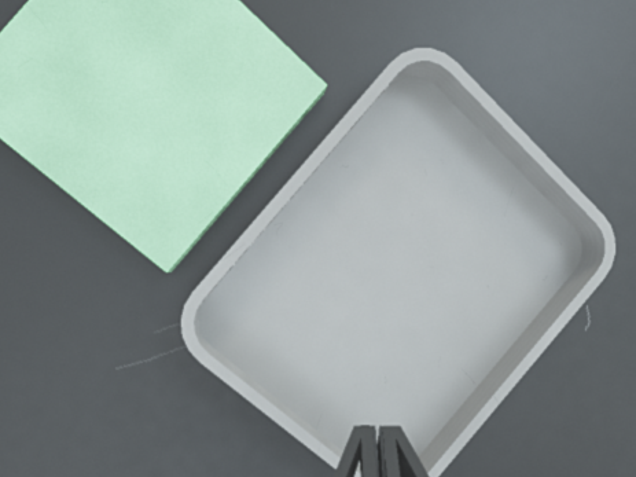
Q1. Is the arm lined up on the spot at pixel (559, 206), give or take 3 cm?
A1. No.

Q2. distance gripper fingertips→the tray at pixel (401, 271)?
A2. 7.0 cm.

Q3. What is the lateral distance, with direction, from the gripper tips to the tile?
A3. It comes to 7.2 cm left.

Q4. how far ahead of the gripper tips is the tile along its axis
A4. Close to 8.3 cm.

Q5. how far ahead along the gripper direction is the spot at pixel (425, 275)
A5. Looks like 6.9 cm.

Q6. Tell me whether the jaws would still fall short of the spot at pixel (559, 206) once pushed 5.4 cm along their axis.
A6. Yes.

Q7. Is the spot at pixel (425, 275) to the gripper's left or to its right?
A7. From what I can see, right.

